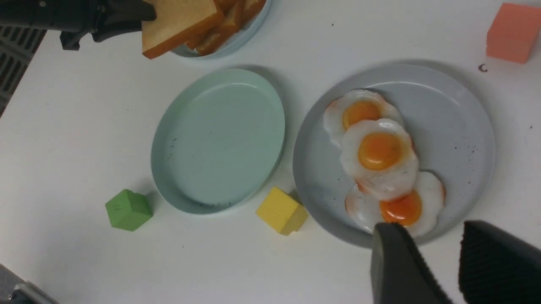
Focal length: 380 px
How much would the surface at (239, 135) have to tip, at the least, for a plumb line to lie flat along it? 90°
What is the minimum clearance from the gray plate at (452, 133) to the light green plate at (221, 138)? 1.0in
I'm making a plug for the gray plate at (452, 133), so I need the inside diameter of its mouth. 6.9in
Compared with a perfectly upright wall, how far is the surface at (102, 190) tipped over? 90°
